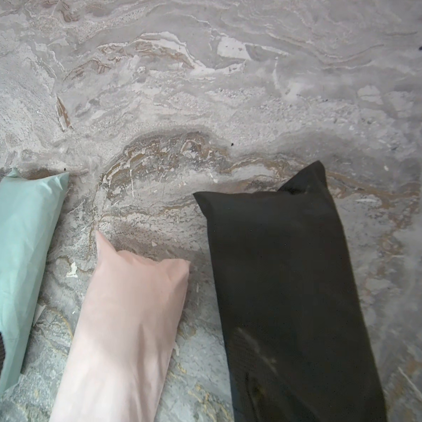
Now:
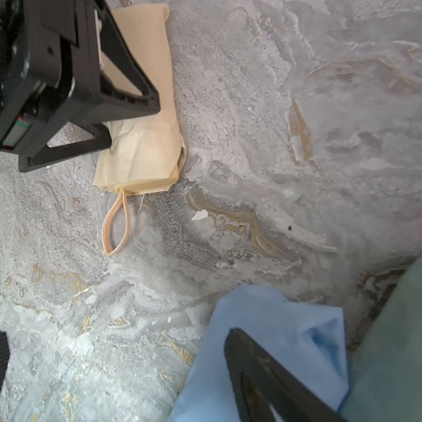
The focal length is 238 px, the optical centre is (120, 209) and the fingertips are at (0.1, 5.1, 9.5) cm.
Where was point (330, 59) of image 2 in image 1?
[71, 68]
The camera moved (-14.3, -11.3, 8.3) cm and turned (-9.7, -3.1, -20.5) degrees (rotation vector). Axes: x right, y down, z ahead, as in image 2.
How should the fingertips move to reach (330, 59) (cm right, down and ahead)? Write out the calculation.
Same point in image 1: (71, 68)
Lens distortion: small
Without the rotation = (71, 68) rotated by (9.7, 3.1, 20.5) degrees = (145, 1)
Shift in x = 145 - 330 = -185 px
Pixels from centre = 145 - 120 = 25 px
Depth = (focal length · move right - pixels from centre · move ahead) / shift = (238 · (-14.3) - 25 · 8.3) / (-185) = (-3403.4 - 207.5) / (-185) = -3610.9 / (-185) = 19.5 cm
Right of the camera ≈ 17.3 cm
Down from the camera ≈ -11.5 cm
Offset = (right, down, depth) - fingertips = (17.3, -11.5, 19.5) - (0.1, 5.1, 9.5) = (17.2, -16.6, 10.0) cm
Would the fingertips close on that exact spot? no
